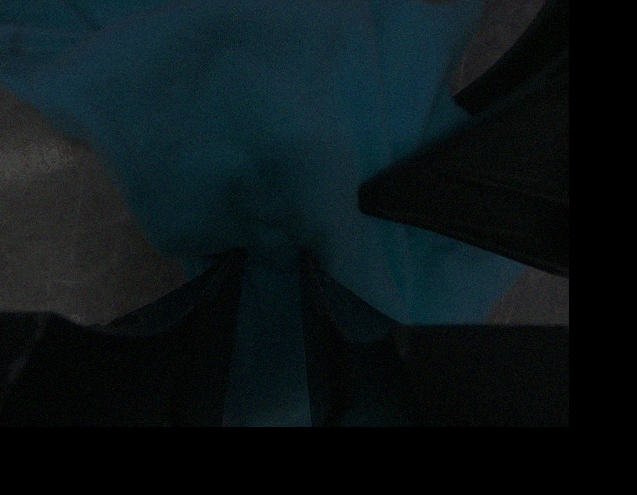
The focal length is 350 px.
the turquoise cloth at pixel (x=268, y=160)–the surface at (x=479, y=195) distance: 8.0 cm
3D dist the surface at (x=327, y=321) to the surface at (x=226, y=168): 7.8 cm
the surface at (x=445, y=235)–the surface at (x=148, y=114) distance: 12.2 cm
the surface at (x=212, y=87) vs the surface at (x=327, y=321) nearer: the surface at (x=327, y=321)
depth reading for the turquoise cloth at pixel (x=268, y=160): 13.6 cm
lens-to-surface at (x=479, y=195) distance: 12.6 cm
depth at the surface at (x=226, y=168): 13.4 cm
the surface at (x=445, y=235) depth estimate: 13.6 cm
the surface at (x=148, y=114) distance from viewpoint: 12.5 cm
